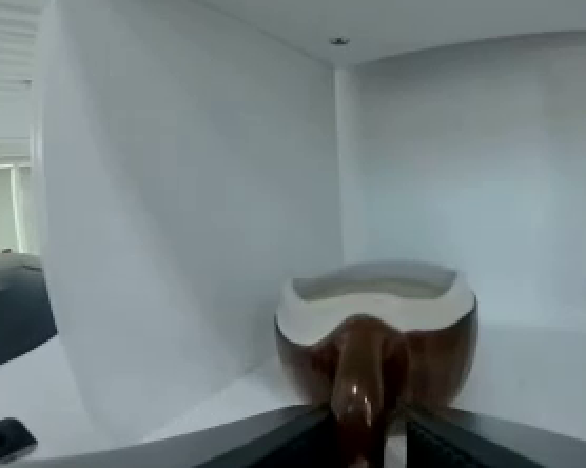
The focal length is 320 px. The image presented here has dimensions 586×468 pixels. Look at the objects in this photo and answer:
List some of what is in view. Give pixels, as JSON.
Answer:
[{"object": "cup", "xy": [380, 329]}]

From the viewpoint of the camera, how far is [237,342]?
208 mm

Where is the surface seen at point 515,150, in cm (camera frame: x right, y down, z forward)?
(17.0, -6.9, 20.5)

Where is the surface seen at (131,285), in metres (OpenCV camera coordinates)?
(-0.081, 0.025, 0.158)

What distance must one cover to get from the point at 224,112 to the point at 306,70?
95 millimetres

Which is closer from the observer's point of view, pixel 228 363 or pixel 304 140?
pixel 228 363

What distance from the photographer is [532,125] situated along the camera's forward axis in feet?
0.64

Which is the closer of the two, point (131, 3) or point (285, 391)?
point (131, 3)

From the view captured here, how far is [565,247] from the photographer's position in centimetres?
18.7

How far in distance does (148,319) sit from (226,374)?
0.07m

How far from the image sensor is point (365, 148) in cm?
29.0

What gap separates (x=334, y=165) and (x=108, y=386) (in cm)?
23.8

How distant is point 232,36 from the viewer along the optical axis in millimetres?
192

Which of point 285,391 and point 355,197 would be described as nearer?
point 285,391

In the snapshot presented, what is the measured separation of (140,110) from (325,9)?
129mm

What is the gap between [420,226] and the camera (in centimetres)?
26.5

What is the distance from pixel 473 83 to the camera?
0.22 meters

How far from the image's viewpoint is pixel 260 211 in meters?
0.22
